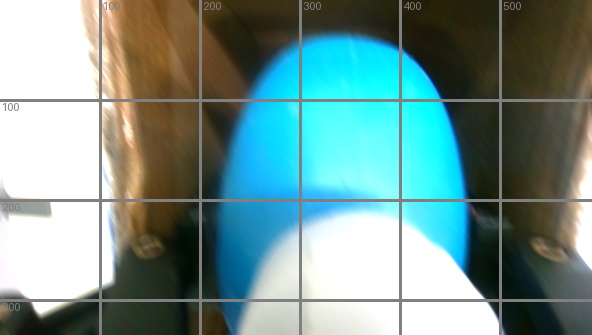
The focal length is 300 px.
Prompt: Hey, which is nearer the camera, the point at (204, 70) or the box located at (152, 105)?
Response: box located at (152, 105)

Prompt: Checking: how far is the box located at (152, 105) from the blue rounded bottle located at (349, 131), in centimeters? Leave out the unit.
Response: 4.9

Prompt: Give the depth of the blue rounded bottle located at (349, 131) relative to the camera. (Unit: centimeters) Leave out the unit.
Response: 6.7

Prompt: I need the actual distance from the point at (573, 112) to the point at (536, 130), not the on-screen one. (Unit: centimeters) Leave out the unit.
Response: 1.0

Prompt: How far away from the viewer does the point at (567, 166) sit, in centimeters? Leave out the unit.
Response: 6.2

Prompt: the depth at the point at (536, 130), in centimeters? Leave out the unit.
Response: 7.1

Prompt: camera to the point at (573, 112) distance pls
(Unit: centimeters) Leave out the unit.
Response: 6.1

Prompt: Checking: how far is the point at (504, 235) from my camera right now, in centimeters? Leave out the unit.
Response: 7.0

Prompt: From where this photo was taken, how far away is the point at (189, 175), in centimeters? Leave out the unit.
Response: 8.6

